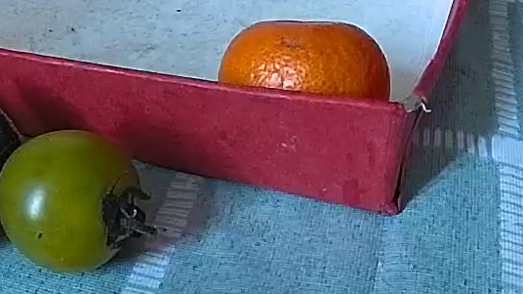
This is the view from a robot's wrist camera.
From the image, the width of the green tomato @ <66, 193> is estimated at 3.4 cm.
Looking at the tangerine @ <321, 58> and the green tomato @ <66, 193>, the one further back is the tangerine.
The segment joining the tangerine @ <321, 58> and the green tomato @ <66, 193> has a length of 7.1 cm.
